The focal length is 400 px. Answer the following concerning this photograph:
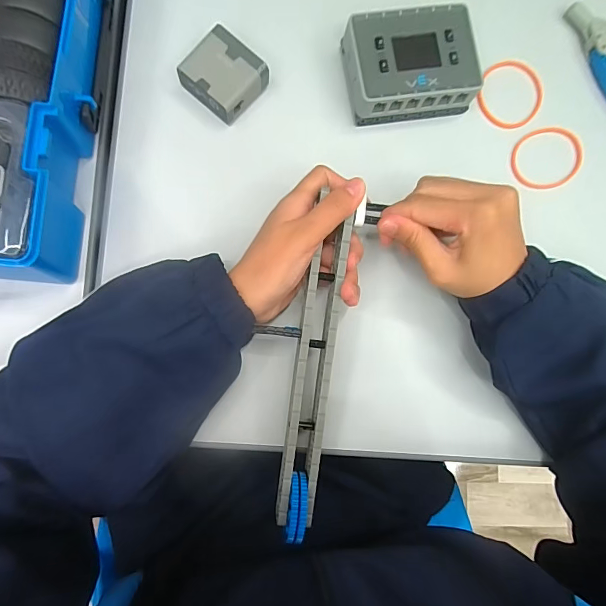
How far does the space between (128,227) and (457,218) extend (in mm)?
251

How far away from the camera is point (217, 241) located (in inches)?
13.19

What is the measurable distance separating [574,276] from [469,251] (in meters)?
0.084

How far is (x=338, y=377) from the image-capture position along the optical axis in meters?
0.326

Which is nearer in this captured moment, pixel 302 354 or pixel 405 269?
pixel 302 354

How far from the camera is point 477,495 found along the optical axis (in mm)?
945

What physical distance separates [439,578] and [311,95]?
37.8cm

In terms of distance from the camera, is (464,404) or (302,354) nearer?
(302,354)

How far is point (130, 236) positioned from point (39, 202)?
7.8 cm

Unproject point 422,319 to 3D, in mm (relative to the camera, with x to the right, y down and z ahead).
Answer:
(100, 16, 337)

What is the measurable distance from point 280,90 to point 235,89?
0.154 ft

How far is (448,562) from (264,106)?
0.380 metres

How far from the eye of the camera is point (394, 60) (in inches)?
13.27

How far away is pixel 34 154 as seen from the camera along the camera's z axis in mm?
257

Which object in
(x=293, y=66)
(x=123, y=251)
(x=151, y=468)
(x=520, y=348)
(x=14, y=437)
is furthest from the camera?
(x=293, y=66)

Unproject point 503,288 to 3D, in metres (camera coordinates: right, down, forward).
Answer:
(0.140, -0.009, 0.287)

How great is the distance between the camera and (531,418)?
32.0 cm

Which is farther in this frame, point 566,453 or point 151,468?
point 566,453

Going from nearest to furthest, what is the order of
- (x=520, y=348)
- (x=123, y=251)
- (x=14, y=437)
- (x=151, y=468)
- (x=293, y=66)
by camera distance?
(x=14, y=437)
(x=151, y=468)
(x=520, y=348)
(x=123, y=251)
(x=293, y=66)

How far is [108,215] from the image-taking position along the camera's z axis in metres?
0.323

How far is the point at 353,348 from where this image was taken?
1.083 feet

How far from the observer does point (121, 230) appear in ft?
1.061

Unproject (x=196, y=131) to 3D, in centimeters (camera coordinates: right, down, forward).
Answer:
(-9.0, -14.3, 34.5)
